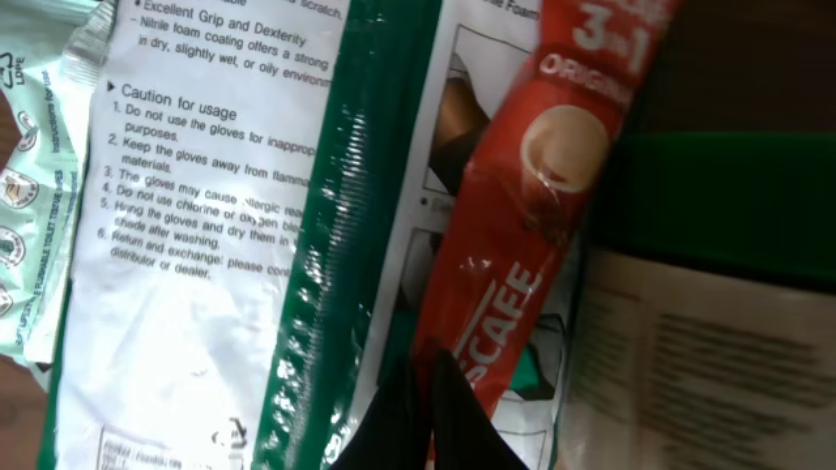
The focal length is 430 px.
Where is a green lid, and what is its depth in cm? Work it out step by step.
Location: (715, 203)
Endpoints: (713, 270), (715, 134)
Size in the image = √((715 - 713)² + (270 - 134)²) = 136 px
Physical size ≈ 2.5 cm
Distance from the camera = focal length · physical size / size in the image = 430 · 2.5 / 136 = 7.9 cm
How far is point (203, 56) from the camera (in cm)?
9.0
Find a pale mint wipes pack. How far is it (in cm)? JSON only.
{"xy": [42, 174], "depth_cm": 11.9}
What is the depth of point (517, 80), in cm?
9.3
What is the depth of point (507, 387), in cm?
10.0
